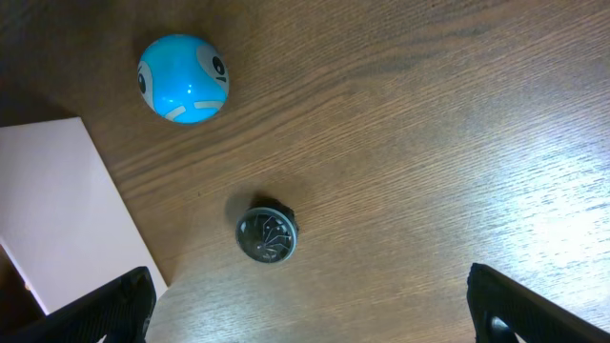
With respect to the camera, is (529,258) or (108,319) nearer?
(108,319)

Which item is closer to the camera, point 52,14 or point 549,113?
point 549,113

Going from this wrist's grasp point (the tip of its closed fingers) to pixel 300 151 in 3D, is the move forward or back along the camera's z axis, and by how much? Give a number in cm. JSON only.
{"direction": "forward", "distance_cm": 16.0}

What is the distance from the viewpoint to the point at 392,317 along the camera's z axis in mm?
286

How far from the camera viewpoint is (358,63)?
228mm

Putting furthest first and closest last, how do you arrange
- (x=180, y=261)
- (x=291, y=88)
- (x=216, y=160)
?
(x=180, y=261), (x=216, y=160), (x=291, y=88)

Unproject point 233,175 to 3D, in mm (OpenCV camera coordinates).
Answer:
(-61, 5, 271)

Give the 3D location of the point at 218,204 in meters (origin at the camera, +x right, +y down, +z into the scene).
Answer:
(-0.076, 0.031, 0.282)

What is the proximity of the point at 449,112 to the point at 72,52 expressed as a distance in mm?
314

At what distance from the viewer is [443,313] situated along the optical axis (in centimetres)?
27.6

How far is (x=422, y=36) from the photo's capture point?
8.52 inches

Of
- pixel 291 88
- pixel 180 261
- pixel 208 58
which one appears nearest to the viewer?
pixel 208 58

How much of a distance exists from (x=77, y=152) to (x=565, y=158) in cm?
38.3

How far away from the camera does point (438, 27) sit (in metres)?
0.213

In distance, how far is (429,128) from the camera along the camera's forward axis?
0.233 meters

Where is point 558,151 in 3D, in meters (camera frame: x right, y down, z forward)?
(0.186, -0.014, 0.223)

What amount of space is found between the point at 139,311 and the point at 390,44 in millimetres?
217

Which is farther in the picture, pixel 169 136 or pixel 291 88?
pixel 169 136

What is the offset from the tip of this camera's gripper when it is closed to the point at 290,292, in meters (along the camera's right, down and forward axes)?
(-0.011, 0.082, 0.202)

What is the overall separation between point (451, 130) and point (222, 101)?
0.170 m

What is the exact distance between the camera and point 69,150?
0.825 feet

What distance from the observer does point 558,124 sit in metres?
0.218

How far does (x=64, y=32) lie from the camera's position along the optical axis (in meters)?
0.260

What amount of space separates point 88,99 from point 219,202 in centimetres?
14.9

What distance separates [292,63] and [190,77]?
78mm

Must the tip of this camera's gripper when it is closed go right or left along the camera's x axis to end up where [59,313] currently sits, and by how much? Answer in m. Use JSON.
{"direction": "left", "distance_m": 0.052}

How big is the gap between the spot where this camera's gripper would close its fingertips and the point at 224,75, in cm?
16.7
